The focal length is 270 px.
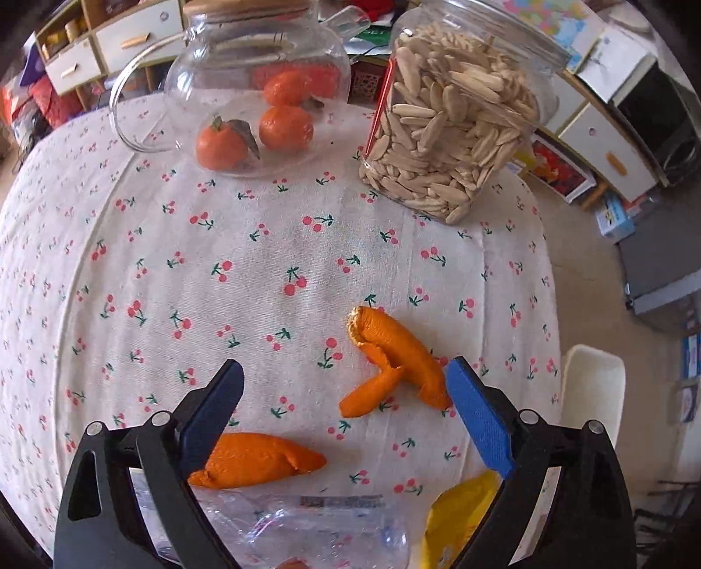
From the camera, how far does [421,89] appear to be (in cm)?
10.0

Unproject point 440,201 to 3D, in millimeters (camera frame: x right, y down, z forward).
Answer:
(64, -59, 166)

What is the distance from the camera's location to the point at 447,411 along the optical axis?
0.148m

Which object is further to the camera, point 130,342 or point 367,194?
point 367,194

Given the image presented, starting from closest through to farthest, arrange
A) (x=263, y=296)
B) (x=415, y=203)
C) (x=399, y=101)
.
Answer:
1. (x=399, y=101)
2. (x=263, y=296)
3. (x=415, y=203)

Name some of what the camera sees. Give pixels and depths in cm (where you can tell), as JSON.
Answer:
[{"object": "yellow snack wrapper", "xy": [456, 521]}, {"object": "curled orange peel", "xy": [394, 363], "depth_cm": 13.5}, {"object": "glass teapot", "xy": [259, 88]}, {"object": "cherry-print tablecloth", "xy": [175, 263], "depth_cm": 15.0}, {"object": "crumpled clear plastic bottle", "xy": [307, 530]}]

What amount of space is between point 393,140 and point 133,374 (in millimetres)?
215

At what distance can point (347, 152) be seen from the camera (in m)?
0.191

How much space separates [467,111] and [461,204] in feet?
0.232

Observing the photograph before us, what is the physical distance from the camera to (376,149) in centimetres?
15.2

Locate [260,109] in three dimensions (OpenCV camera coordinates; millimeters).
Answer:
(-53, -113, 136)

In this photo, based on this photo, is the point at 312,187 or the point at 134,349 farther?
the point at 312,187

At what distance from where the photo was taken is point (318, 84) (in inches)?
5.21

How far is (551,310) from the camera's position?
0.189 metres

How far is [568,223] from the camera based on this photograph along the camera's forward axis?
68.0 cm

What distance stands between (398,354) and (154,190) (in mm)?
208

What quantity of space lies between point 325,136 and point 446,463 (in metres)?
0.253

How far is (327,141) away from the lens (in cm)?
19.1
